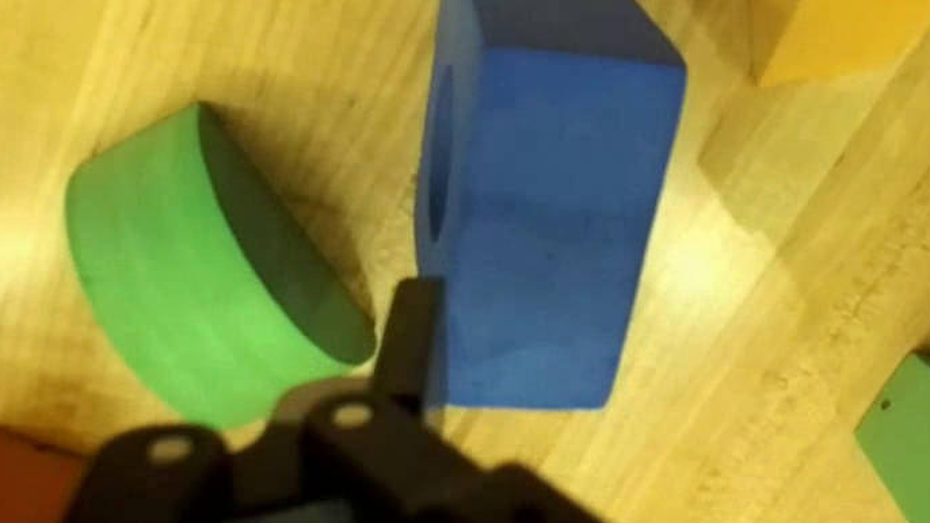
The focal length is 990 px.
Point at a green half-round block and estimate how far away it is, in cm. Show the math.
Pixel: (232, 319)
Opposite edges: (108, 151), (284, 390)
Size in the image = sqrt((284 - 108)^2 + (390 - 151)^2) = 297 px
Physical size: about 6.9 cm
Depth = focal length * physical size / size in the image = 990 * 6.9 / 297 = 23.0 cm
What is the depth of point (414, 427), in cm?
11.2
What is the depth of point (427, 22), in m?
0.24
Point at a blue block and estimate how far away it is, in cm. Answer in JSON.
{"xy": [557, 81], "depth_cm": 16.6}
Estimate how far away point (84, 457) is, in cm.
28.2
